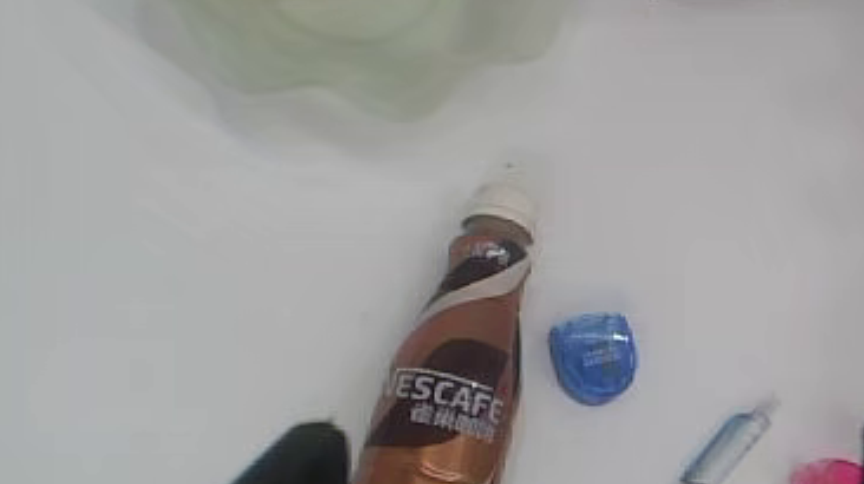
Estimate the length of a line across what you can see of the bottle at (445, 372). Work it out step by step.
True size ≈ 5.2 cm
Endpoints: (394, 359), (518, 391)
Size in the image = √((518 - 394)² + (391 - 359)²) = 128 px
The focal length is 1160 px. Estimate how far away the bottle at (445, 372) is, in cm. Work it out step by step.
Distance = focal length × true size / size in the image = 1160 × 5.2 / 128 = 47.1 cm
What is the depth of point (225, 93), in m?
0.543
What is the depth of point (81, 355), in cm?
48.6
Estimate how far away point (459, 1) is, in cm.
58.5
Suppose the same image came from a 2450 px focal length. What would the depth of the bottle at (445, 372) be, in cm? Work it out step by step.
Distance = focal length × true size / size in the image = 2450 × 5.2 / 128 = 99.5 cm
